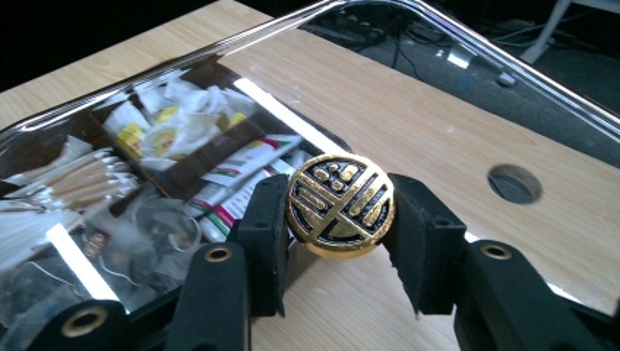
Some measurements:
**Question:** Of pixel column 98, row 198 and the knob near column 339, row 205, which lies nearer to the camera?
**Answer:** the knob near column 339, row 205

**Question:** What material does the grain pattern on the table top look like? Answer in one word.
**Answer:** Wood

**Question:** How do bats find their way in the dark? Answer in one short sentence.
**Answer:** Many bats make high-pitched calls and listen for the echoes.

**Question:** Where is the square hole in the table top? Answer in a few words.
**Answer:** The hole is round, on the right.

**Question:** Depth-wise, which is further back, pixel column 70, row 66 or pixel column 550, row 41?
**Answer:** pixel column 550, row 41

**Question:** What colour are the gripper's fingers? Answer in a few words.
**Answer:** They are black.

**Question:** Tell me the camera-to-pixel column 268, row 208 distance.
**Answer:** approx. 0.081m

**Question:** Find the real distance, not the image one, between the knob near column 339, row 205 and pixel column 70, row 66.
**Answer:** approx. 0.520m

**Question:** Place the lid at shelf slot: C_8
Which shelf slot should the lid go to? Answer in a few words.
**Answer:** Shelf slot C_8.

